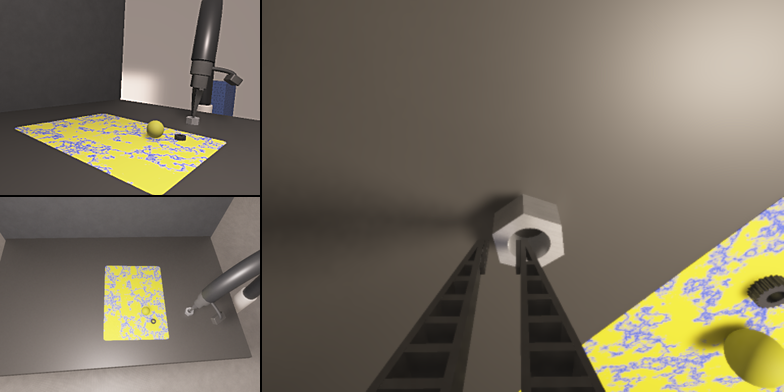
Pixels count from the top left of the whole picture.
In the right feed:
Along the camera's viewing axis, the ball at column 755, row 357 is 21.2 cm out.
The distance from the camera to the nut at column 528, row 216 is 14.5 cm.
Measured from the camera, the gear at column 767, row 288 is 20.1 cm away.
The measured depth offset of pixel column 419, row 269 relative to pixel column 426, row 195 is 3.2 cm.
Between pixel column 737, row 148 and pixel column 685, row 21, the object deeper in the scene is pixel column 737, row 148.
